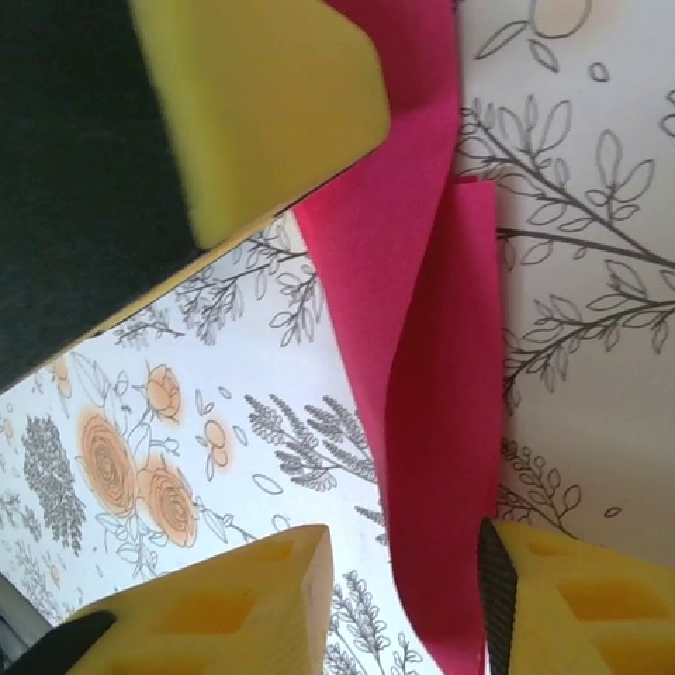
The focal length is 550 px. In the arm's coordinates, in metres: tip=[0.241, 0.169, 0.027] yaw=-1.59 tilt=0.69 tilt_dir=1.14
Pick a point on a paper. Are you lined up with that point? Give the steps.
Paper: pixel (435, 395)
Spot straight below the gripper: (452, 513)
Error right in the picture ≈ -0.004 m
Error up in the picture ≈ 0.023 m
Picture right, in the arm's axes = (cos(yaw), sin(yaw)) = (cos(-1.59), sin(-1.59)) = (-0.019, -1.000)
Picture up, in the arm's axes = (-sin(yaw), cos(yaw)) = (1.000, -0.019)
Move = error right * picture right + error up * picture up = -0.004 * (-0.019, -1.000) + 0.023 * (1.000, -0.019) = (0.023, 0.004) m
New position = tip + move = (0.241, 0.169) + (0.023, 0.004) = (0.264, 0.173) m
Length of the move = sqrt(0.023^2 + 0.004^2) = 0.023 m
Lined up (within 0.02 m)? 0.023 >= 0.02, so no
